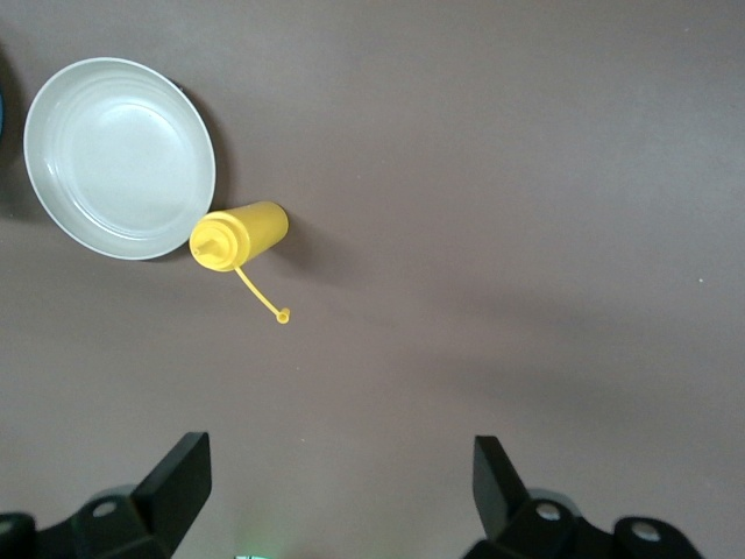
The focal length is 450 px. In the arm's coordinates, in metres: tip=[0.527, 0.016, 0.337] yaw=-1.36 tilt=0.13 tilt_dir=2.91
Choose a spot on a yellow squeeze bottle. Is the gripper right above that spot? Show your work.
Yellow squeeze bottle: pixel (228, 238)
Where the gripper would land: (379, 264)
Error right in the image ≈ -0.109 m
Error up in the image ≈ 0.050 m
Image right, in the arm's axes = (cos(yaw), sin(yaw)) = (cos(-1.36), sin(-1.36)) = (0.209, -0.978)
Image up, in the arm's axes = (-sin(yaw), cos(yaw)) = (0.978, 0.209)
Move = error right × image right + error up × image up = -0.109 × (0.209, -0.978) + 0.050 × (0.978, 0.209) = (0.026, 0.117) m
Goal = tip + move = (0.527, 0.016) + (0.026, 0.117) = (0.553, 0.133) m
Length of the move = √(0.026² + 0.117²) = 0.120 m
Lined up (within 0.02 m)? 0.120 ≥ 0.02, so no
